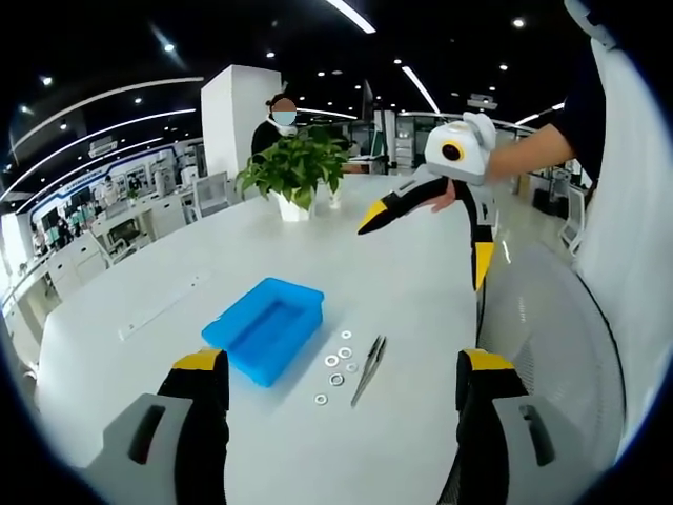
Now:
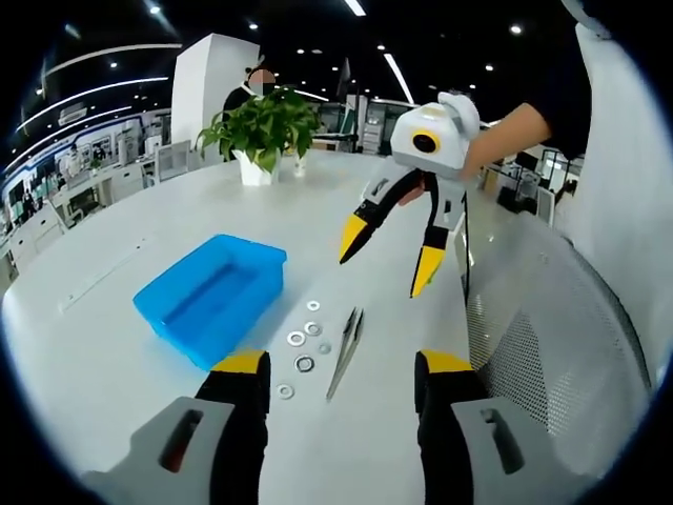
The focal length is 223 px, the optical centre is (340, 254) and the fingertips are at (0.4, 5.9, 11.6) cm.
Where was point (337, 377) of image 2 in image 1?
[360, 389]
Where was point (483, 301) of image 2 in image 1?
[494, 321]
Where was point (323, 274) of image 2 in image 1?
[356, 307]
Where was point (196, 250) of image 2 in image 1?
[249, 292]
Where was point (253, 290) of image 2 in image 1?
[299, 324]
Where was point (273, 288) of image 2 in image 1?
[315, 322]
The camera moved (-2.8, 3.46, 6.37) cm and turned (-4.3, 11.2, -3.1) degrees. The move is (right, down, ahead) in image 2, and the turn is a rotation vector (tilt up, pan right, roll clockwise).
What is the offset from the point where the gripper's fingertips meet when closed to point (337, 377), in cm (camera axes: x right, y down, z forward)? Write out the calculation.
In image 1: (360, 389)
Lens distortion: too large to triangulate
Depth by eye ~ 18.6 cm
Right of the camera ~ -0.3 cm
Down from the camera ~ 11.6 cm
From the fingertips = (right, down, depth) - fingertips = (-0.3, 11.6, 18.6) - (0.4, 5.9, 11.6) = (-0.7, 5.7, 7.0) cm
Would closing now pinch that exact spot? no
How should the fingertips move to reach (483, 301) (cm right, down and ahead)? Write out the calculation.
In image 1: (494, 321)
Lens distortion: too large to triangulate
Depth by eye ~ 28.0 cm
Right of the camera ~ 21.5 cm
Down from the camera ~ 7.1 cm
From the fingertips = (right, down, depth) - fingertips = (21.5, 7.1, 28.0) - (0.4, 5.9, 11.6) = (21.1, 1.2, 16.4) cm
Would closing now pinch that exact spot? no
